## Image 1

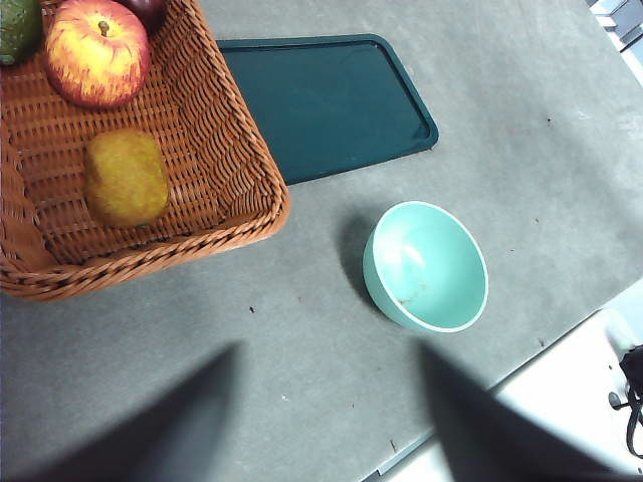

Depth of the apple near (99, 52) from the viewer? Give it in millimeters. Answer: 308 millimeters
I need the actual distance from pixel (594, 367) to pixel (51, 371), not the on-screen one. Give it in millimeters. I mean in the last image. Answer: 525 millimeters
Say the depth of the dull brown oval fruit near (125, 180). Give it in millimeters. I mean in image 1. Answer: 302 millimeters
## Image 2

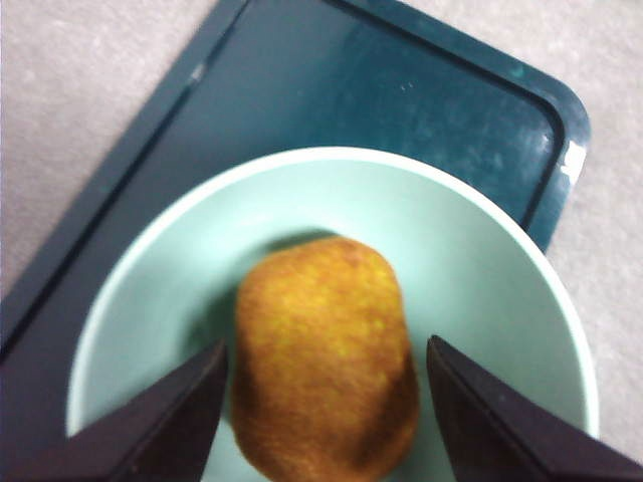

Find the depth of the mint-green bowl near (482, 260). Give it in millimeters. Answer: 132 millimeters
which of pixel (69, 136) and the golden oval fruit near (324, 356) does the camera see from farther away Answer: Pixel (69, 136)
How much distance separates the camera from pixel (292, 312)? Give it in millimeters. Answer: 121 millimeters
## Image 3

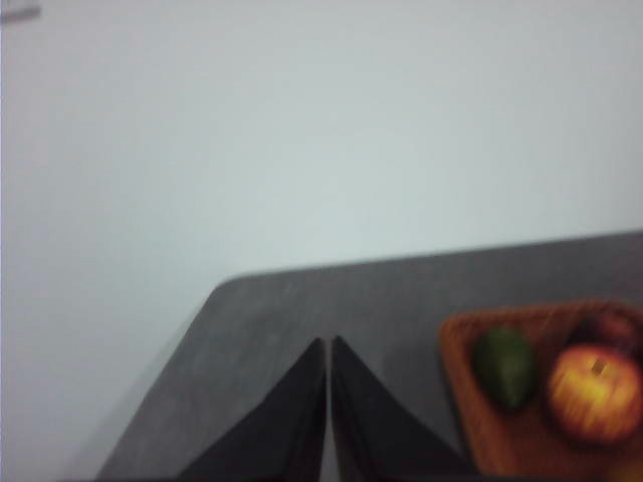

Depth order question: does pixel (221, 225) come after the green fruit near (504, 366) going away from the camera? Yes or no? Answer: Yes
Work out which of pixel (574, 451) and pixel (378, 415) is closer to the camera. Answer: Pixel (378, 415)
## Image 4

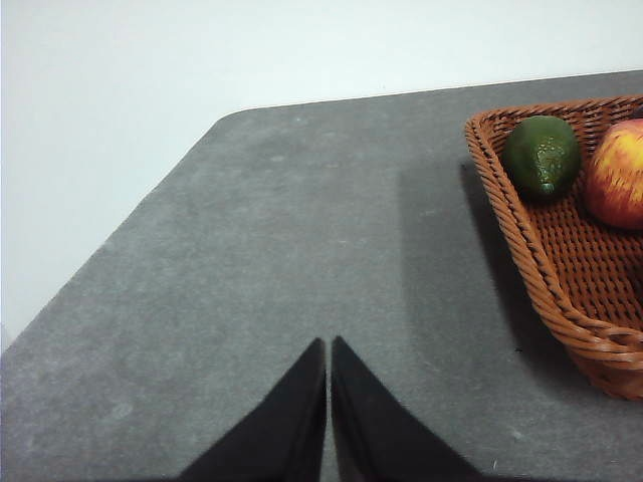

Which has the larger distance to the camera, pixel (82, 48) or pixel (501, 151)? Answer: Pixel (82, 48)
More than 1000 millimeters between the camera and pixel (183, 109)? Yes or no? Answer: No
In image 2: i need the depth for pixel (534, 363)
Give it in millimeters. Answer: 123 millimeters
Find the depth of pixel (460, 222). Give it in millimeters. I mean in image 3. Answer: 732 millimeters
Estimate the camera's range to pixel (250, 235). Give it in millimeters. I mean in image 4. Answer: 403 millimeters
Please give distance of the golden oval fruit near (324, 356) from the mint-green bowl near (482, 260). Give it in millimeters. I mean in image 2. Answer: 53 millimeters
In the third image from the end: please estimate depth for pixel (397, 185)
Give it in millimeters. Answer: 129 millimeters
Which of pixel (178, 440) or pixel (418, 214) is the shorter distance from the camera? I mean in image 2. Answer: Pixel (178, 440)
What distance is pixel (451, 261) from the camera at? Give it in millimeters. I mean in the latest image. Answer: 334 millimeters
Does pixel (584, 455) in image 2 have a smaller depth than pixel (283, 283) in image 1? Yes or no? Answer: Yes
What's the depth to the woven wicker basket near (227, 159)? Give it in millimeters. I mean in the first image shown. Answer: 368 millimeters
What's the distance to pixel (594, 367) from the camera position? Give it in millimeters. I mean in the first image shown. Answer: 512 millimeters
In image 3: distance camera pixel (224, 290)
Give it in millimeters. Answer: 761 millimeters
